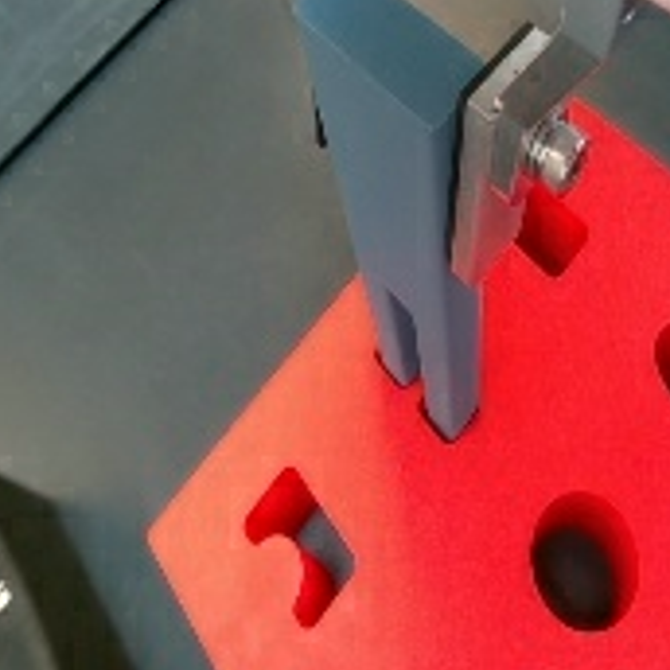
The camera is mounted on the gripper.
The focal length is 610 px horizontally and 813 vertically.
* **camera distance the point at [192, 95] minus the point at [644, 134]:** 7.8 cm
* **the point at [329, 488] depth value:** 22.8 cm
* **closest between the point at [286, 95] and the point at [500, 446]:** the point at [500, 446]
